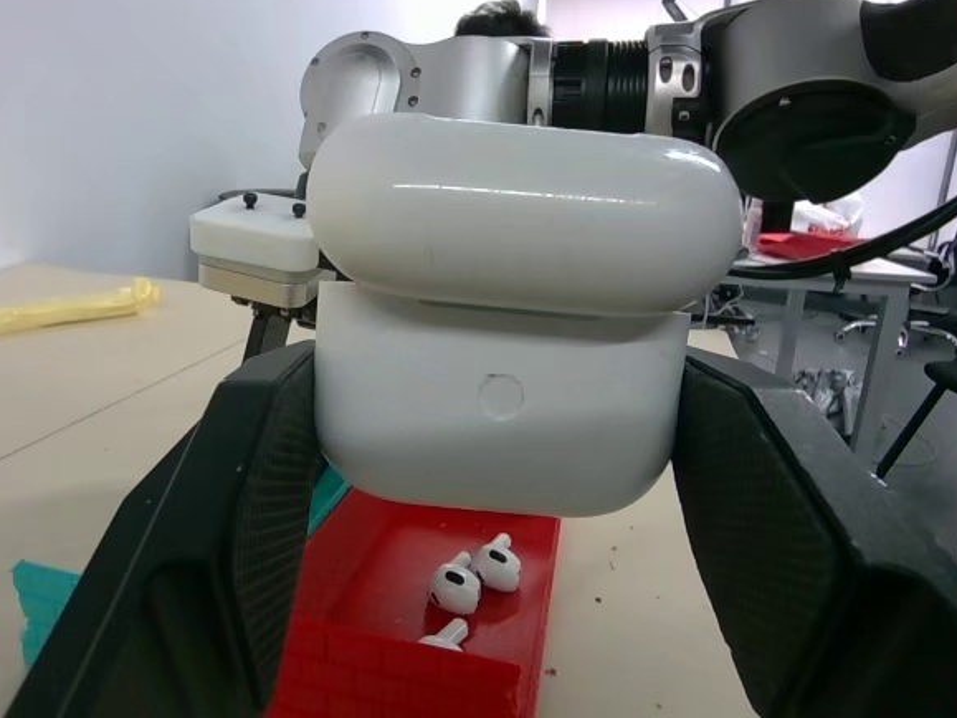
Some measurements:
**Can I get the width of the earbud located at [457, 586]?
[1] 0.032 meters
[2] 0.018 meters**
[2] 0.018 meters

